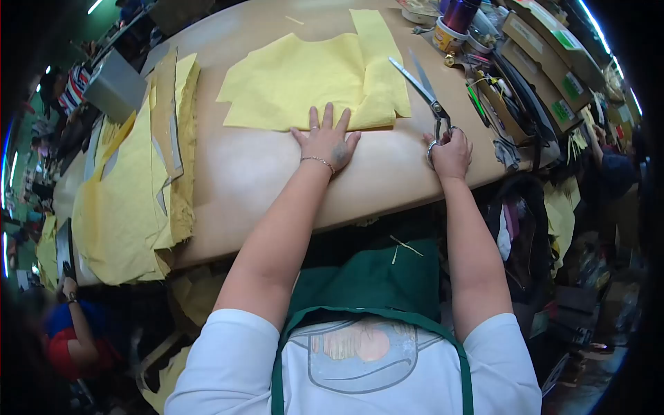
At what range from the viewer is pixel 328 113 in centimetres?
37.6

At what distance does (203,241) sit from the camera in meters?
0.354

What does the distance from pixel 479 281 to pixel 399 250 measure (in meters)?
0.224

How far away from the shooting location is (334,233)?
817 mm

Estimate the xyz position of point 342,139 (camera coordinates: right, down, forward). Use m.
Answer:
(0.021, -0.124, 0.350)

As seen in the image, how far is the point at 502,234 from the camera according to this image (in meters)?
0.390

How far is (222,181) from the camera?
378 mm

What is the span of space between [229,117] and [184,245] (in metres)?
0.282

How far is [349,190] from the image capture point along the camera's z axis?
0.368 meters

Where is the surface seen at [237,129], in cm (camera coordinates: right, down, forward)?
(-19.2, -17.3, 39.1)

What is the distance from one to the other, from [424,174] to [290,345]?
1.159 feet

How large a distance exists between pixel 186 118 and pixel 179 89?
7.2 cm

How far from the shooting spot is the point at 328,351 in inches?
7.33

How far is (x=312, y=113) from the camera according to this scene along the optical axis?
0.380 meters

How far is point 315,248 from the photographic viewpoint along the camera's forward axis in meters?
0.822

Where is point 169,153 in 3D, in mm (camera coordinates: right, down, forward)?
(-304, -111, 309)
